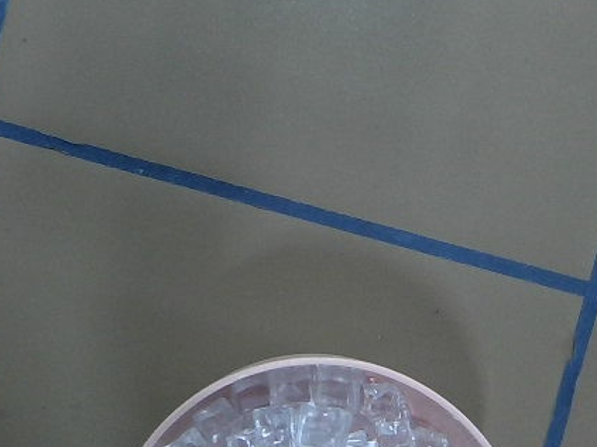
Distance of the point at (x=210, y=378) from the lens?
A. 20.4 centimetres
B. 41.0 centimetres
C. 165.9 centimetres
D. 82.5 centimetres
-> B. 41.0 centimetres
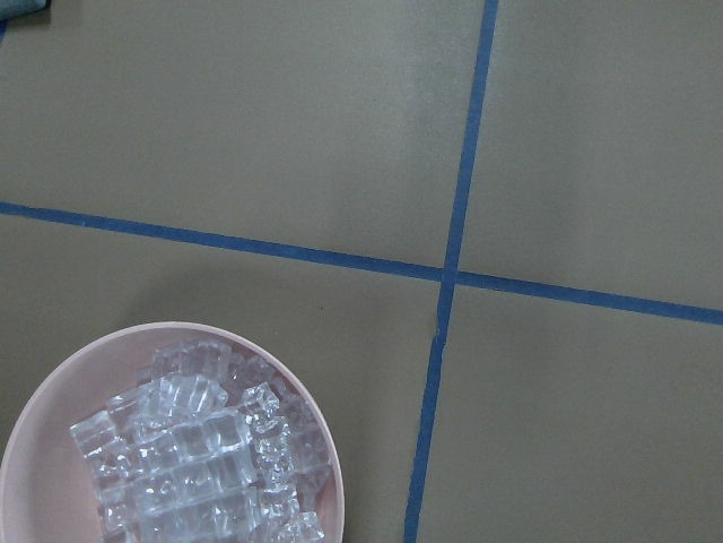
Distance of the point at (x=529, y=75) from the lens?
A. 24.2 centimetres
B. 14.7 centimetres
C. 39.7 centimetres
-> C. 39.7 centimetres
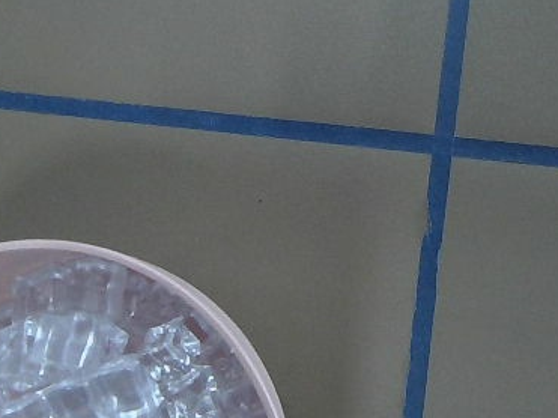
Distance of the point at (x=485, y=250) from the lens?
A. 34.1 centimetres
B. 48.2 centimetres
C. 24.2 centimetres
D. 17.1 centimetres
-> A. 34.1 centimetres
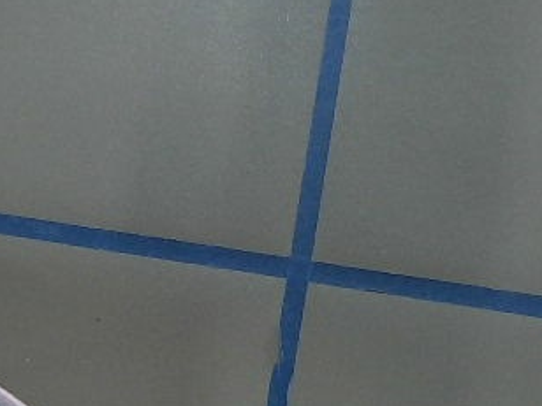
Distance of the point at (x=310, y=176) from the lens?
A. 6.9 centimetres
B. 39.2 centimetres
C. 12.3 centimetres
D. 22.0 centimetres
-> B. 39.2 centimetres
